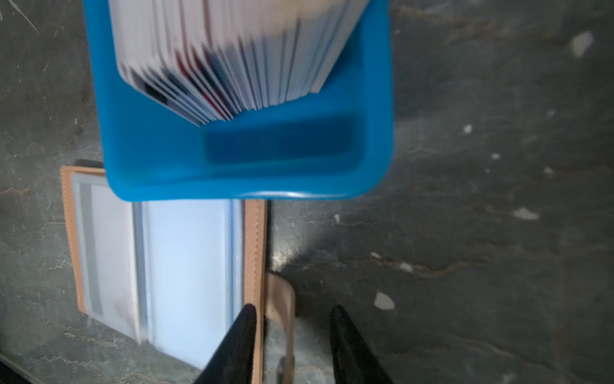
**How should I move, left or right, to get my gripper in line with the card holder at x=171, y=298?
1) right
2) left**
2

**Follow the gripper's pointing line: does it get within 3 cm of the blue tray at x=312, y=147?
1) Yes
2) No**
2

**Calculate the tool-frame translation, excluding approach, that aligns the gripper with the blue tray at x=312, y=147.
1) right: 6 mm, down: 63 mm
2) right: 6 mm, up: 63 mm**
2

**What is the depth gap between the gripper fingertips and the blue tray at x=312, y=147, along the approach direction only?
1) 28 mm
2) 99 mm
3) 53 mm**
1

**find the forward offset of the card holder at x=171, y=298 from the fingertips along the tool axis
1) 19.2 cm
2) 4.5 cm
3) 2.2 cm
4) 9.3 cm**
3

